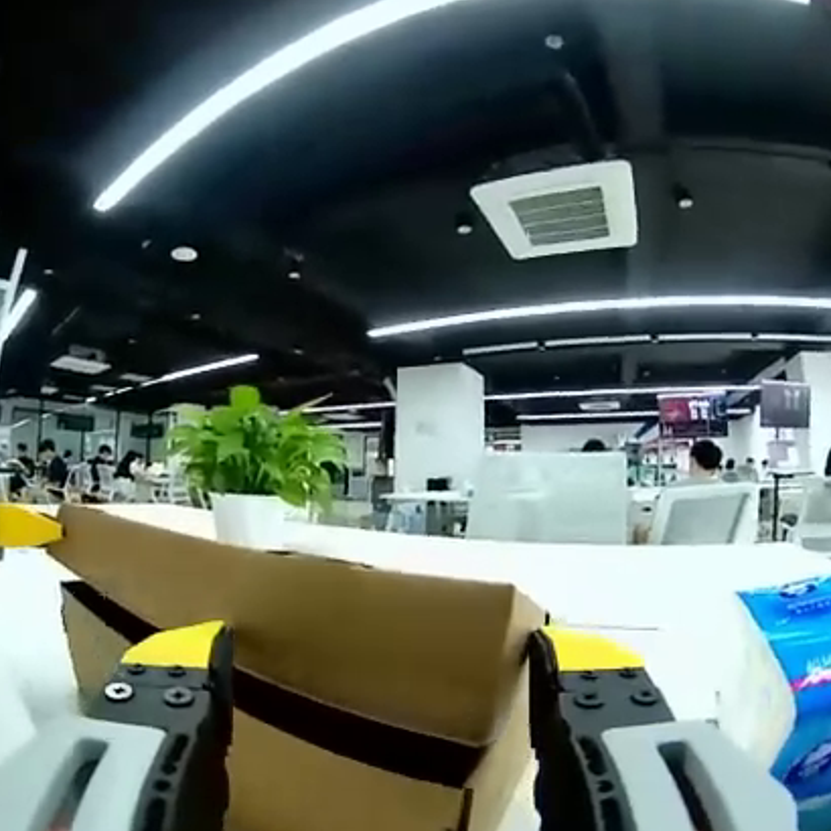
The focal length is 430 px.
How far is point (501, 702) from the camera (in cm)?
8.5
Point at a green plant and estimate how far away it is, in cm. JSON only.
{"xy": [244, 446], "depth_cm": 74.4}
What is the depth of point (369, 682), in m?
0.095
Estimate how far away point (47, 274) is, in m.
2.944
